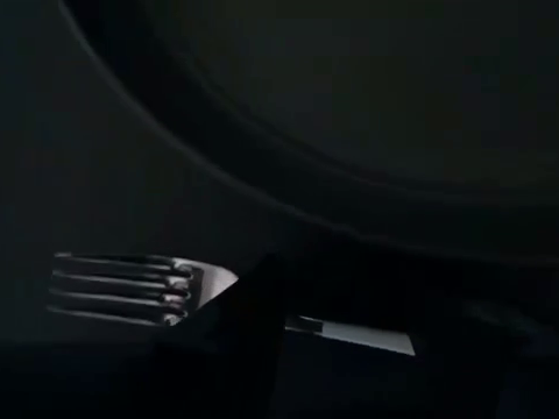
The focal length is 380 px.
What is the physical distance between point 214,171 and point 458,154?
0.068 m

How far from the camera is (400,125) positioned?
0.106 meters

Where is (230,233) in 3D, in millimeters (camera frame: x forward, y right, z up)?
(120, -15, -7)

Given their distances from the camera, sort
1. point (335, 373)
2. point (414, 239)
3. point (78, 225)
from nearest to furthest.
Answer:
1. point (414, 239)
2. point (335, 373)
3. point (78, 225)

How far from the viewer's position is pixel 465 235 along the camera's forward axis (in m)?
0.090

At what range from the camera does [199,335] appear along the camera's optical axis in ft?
0.204

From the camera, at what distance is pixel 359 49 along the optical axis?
11.0 cm

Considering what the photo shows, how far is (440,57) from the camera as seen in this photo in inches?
4.10

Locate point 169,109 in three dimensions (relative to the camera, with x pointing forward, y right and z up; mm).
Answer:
(116, -32, 30)

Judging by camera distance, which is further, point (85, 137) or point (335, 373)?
point (85, 137)

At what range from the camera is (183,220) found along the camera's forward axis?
0.124 metres

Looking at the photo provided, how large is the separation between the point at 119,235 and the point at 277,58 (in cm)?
7.7

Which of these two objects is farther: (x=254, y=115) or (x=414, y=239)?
(x=254, y=115)

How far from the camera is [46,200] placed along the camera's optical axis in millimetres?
137

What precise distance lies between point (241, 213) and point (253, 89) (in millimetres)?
38

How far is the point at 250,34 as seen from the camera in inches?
4.63

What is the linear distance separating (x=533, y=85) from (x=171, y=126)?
0.337 feet
